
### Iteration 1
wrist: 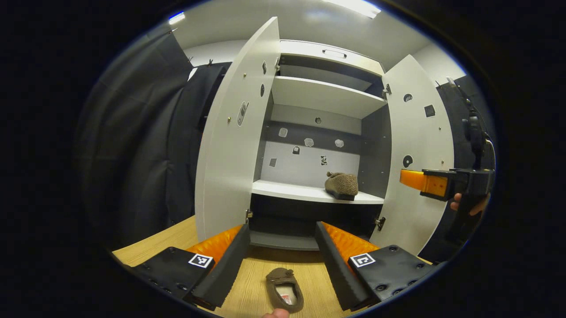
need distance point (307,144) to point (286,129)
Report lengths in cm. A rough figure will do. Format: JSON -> {"estimate_cm": 15}

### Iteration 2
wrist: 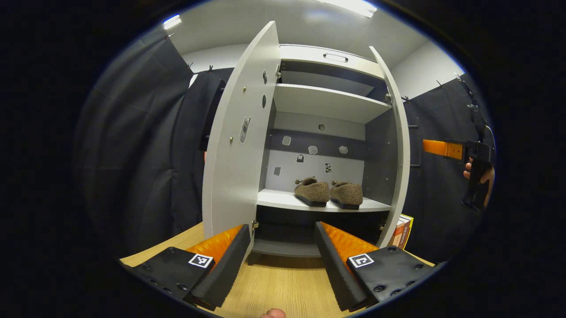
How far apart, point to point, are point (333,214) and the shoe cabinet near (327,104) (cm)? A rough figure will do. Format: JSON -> {"estimate_cm": 70}
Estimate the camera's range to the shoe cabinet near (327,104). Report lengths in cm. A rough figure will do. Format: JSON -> {"estimate_cm": 63}
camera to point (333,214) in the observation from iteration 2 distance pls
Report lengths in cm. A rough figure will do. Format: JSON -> {"estimate_cm": 75}
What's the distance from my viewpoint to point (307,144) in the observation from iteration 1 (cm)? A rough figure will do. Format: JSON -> {"estimate_cm": 79}
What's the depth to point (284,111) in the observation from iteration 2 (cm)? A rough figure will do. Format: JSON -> {"estimate_cm": 79}
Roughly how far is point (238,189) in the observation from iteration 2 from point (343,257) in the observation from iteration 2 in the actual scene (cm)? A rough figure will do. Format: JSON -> {"estimate_cm": 26}
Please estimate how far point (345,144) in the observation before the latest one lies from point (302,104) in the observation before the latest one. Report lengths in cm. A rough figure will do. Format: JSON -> {"estimate_cm": 37}
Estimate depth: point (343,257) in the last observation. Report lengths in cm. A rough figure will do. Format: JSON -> {"estimate_cm": 8}
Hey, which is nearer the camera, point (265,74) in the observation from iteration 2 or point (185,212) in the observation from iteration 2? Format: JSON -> {"estimate": "point (265,74) in the observation from iteration 2"}
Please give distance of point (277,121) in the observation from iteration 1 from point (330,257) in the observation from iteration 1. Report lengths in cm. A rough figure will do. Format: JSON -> {"estimate_cm": 78}
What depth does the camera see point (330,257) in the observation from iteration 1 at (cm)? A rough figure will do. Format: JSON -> {"estimate_cm": 9}
